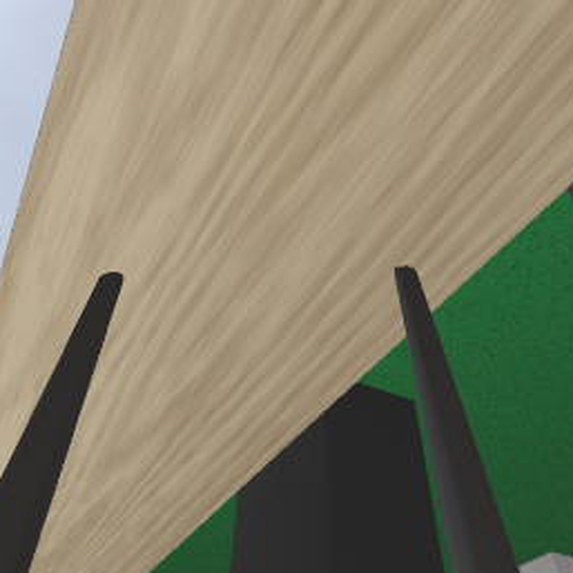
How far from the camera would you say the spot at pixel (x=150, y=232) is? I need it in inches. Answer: 12.9
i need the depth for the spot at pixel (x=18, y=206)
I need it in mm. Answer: 313
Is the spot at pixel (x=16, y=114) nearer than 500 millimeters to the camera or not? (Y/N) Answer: Y
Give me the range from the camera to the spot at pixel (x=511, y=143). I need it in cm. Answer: 26.6
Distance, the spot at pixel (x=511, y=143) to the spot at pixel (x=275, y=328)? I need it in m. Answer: 0.212
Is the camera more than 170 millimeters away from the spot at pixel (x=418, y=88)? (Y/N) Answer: Y
